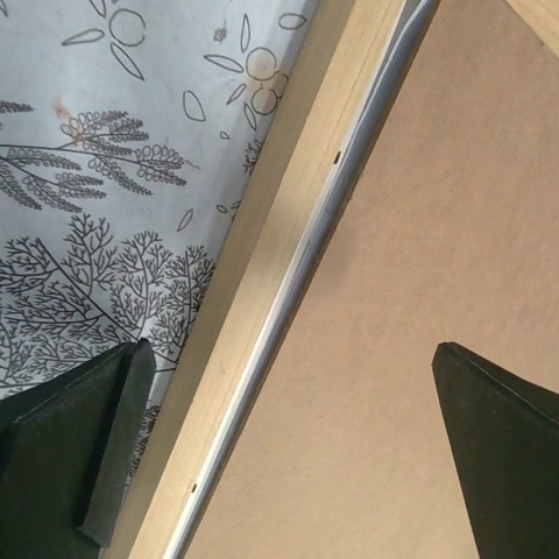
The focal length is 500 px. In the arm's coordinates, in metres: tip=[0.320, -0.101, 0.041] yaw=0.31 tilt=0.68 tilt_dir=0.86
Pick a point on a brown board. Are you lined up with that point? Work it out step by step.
Brown board: at (523, 233)
Spot straight below the gripper: (256, 316)
Error right in the image: about 0.142 m
Error up in the image: about -0.007 m (measured parallel to the ground, though from here the point appears above the landing spot)
Image right, in the arm's axes = (cos(yaw), sin(yaw)) = (cos(0.31), sin(0.31)) = (0.952, 0.305)
Image up, in the arm's axes = (-sin(yaw), cos(yaw)) = (-0.305, 0.952)
Move = error right * image right + error up * image up = 0.142 * (0.952, 0.305) + (-0.007) * (-0.305, 0.952) = (0.137, 0.037) m
Target = tip + move = (0.320, -0.101) + (0.137, 0.037) = (0.457, -0.064) m
Length of the move = sqrt(0.137^2 + 0.037^2) = 0.142 m
Lined up (within 0.02 m)? 0.142 >= 0.02, so no
